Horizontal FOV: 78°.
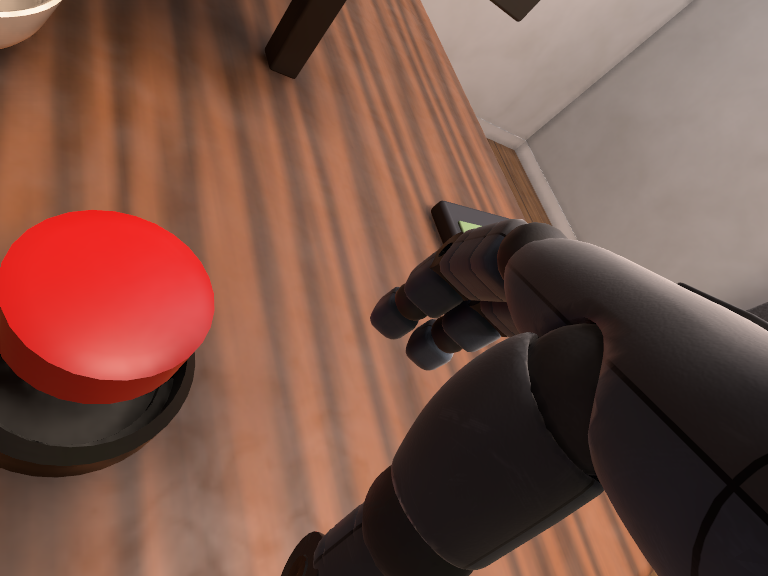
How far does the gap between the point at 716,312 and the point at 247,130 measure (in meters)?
0.392

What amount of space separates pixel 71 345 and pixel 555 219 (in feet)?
9.566

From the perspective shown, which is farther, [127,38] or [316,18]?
[316,18]

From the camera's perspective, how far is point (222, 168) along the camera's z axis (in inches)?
14.06

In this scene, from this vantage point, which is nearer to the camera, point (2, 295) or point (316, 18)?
point (2, 295)

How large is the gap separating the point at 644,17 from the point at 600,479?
116.42 inches

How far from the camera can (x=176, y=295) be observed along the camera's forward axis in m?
0.188

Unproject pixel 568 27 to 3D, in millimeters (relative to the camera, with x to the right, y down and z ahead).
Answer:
(888, -1253, 2271)

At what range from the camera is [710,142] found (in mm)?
2255

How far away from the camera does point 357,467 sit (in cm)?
30.5

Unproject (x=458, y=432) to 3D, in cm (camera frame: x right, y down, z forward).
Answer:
(1.2, 2.3, 7.4)

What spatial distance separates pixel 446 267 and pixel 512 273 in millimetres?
45

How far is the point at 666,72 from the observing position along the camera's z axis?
2.416 metres

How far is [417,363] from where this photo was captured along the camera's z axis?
18.4 centimetres

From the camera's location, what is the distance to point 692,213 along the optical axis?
90.32 inches

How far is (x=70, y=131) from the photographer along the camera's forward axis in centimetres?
29.3

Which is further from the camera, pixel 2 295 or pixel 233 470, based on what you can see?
pixel 233 470

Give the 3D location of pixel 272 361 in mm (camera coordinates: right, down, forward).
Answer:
(-72, 47, 304)

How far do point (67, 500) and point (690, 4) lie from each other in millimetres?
3104

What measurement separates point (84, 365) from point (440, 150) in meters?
0.523

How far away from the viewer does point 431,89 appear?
0.687 metres

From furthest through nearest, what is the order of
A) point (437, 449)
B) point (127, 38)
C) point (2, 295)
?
point (127, 38)
point (2, 295)
point (437, 449)

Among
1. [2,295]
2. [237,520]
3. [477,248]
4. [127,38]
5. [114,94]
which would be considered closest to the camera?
[477,248]
